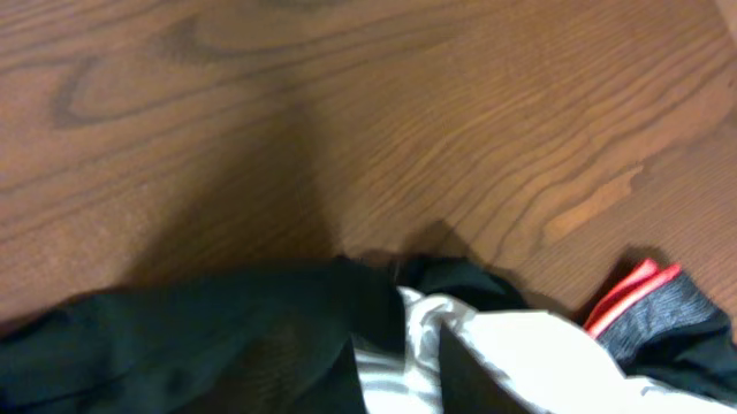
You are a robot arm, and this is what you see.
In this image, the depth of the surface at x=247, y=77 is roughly 278 millimetres.
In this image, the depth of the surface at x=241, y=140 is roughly 275 millimetres.
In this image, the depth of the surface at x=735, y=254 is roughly 349 millimetres.
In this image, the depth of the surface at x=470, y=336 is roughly 248 millimetres.
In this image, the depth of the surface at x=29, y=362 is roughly 244 millimetres.
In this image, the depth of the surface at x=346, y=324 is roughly 251 millimetres.
